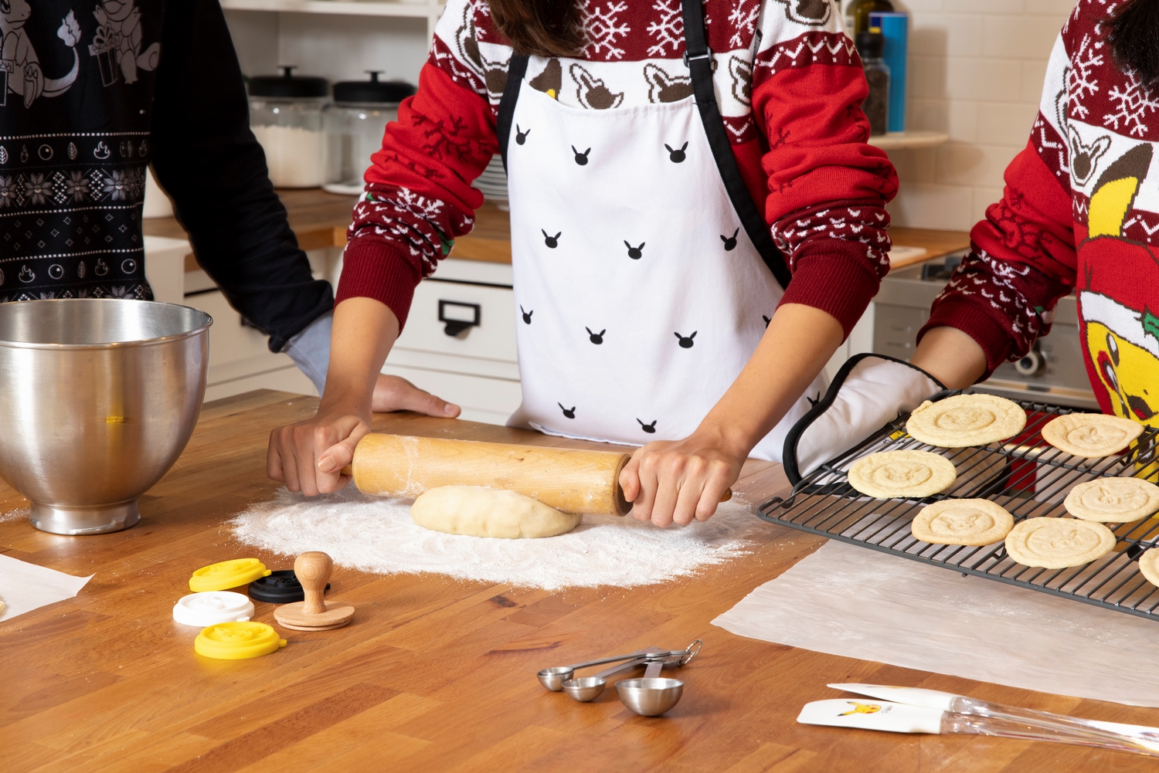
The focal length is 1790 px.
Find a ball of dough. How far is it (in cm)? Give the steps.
Pixel: (489, 513)
Opposite edges: (410, 506), (582, 520)
Apparent size = √((582 − 410)² + (520 − 506)²) = 173 px
Actual size ≈ 16.7 cm
Depth = focal length × actual size / apparent size = 1790 × 16.7 / 173 = 172.8 cm
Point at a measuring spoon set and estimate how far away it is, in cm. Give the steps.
Pixel: (627, 689)
Opposite edges: (539, 683), (699, 652)
Apparent size = √((699 − 539)² + (683 − 652)²) = 163 px
Actual size ≈ 12.7 cm
Depth = focal length × actual size / apparent size = 1790 × 12.7 / 163 = 139.5 cm
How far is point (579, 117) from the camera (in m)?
2.076
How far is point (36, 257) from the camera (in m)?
2.101
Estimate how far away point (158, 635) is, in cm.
151.2
